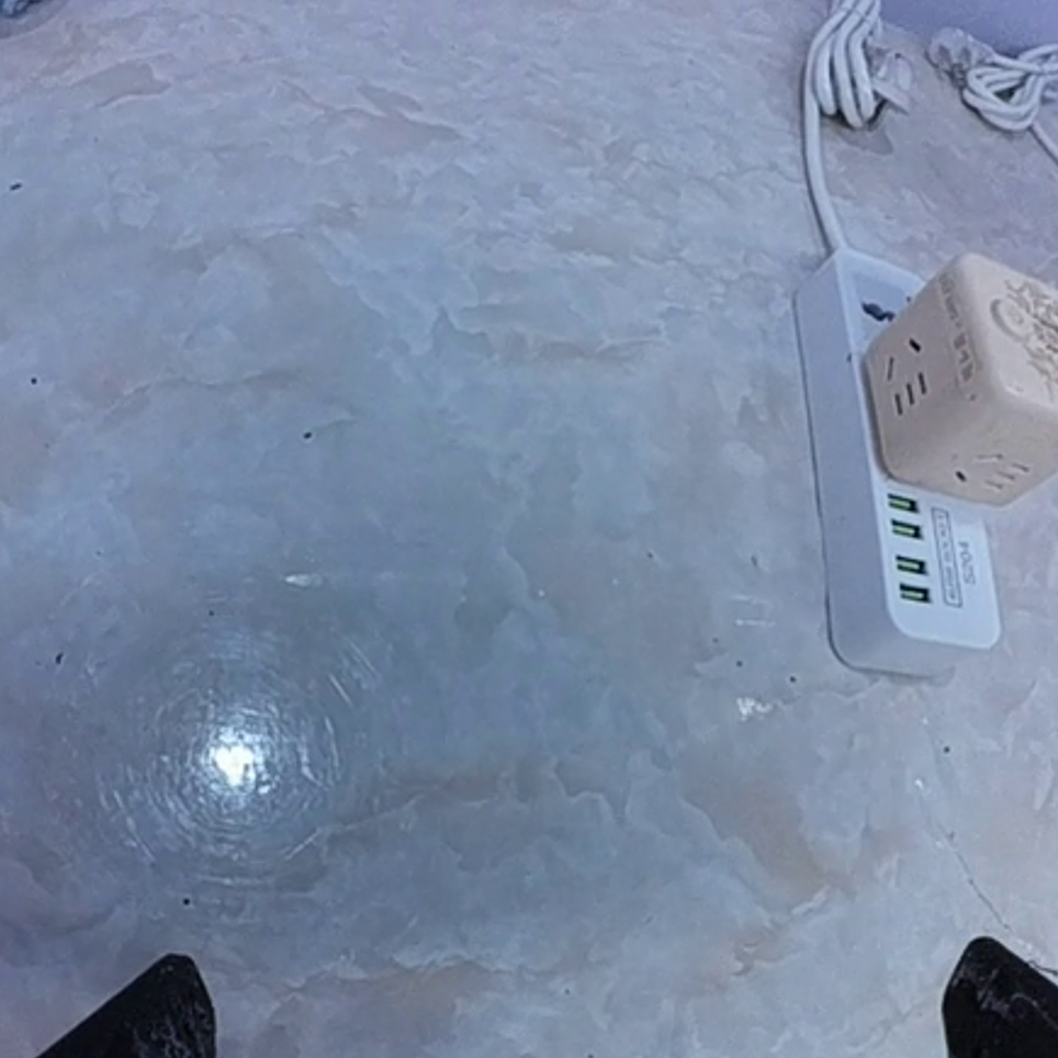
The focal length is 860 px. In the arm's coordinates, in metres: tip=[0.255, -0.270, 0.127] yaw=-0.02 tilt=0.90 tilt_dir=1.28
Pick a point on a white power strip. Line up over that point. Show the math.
White power strip: pixel (908, 555)
Where the gripper would land: (425, 962)
Gap right in the picture ≈ 0.142 m
Gap up in the picture ≈ 0.114 m
Picture right, in the arm's axes = (cos(yaw), sin(yaw)) = (cos(-0.02), sin(-0.02)) = (1.000, -0.020)
Picture up, in the arm's axes = (-sin(yaw), cos(yaw)) = (0.020, 1.000)
Move = gap right × picture right + gap up × picture up = 0.142 × (1.000, -0.020) + 0.114 × (0.020, 1.000) = (0.144, 0.111) m
Goal = tip + move = (0.255, -0.270) + (0.144, 0.111) = (0.399, -0.159) m
Distance to move = √(0.144² + 0.111²) = 0.182 m
Lined up to begin with (within 0.02 m)? 0.182 ≥ 0.02, so no
